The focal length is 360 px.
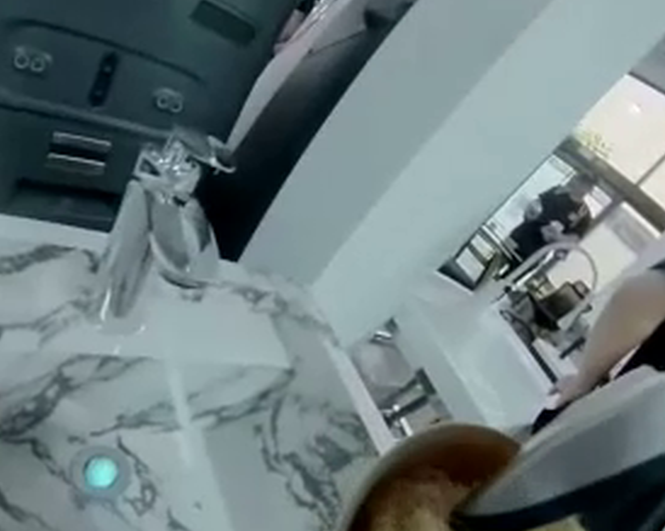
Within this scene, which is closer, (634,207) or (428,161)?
(428,161)

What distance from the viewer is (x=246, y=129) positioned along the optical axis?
1098 millimetres

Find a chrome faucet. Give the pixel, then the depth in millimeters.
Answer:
(154, 229), 180 millimeters

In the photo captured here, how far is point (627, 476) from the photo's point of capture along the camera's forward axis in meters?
0.072

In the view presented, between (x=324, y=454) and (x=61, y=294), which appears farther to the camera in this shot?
(x=324, y=454)

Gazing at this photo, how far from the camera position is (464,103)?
444mm

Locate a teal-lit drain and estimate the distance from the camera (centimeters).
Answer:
(103, 474), 27.1 centimeters

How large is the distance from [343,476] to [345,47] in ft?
2.970

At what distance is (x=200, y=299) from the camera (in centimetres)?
36.3

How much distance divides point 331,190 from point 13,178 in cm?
52.8

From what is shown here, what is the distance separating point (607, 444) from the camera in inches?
3.05

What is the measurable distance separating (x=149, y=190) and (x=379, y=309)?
48.3 centimetres

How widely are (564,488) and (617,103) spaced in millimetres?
6750

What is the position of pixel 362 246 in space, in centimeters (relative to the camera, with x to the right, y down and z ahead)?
(4.3, -2.8, 53.7)

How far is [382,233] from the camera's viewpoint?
535 millimetres

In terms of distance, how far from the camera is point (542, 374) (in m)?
1.017

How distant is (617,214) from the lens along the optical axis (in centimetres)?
446.0

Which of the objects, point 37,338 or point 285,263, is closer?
point 37,338

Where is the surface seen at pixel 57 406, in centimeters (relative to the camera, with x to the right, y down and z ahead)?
(-23.9, 10.5, 25.3)
